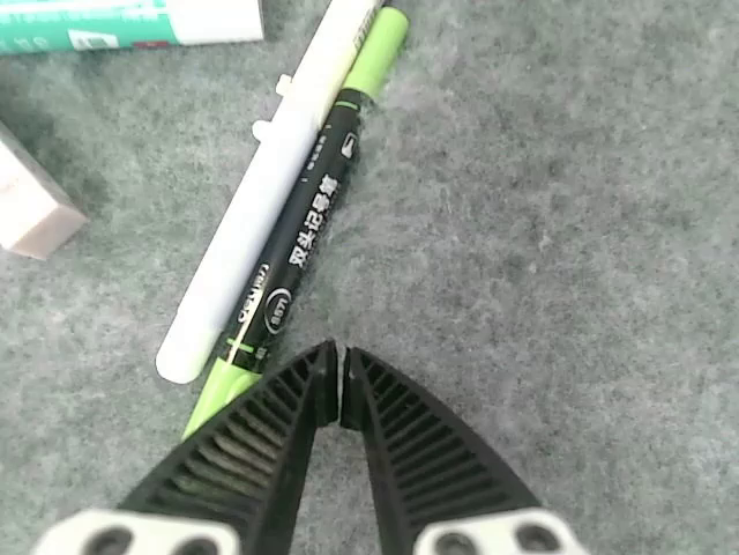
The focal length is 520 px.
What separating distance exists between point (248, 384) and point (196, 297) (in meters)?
0.03

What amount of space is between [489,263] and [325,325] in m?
0.05

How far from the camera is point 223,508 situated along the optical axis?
0.08 metres

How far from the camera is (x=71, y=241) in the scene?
13.3cm

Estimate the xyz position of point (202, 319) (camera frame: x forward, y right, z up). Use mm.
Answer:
(126, -43, -10)

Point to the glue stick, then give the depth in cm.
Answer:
(126,22), 12.8 cm

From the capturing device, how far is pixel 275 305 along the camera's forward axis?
12.7 centimetres

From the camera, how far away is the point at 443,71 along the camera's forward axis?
14.2 cm

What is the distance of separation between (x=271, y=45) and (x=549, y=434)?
12.7 centimetres

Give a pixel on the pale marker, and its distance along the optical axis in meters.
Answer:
(270, 198), 0.129 meters

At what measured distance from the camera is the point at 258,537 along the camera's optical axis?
0.07 metres

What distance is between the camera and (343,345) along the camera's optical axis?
13.4 cm

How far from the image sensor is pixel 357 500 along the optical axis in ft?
0.43

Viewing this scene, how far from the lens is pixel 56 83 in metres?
0.14

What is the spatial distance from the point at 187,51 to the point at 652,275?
0.14m

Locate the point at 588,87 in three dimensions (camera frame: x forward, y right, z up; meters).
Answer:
(0.145, 0.058, 0.053)
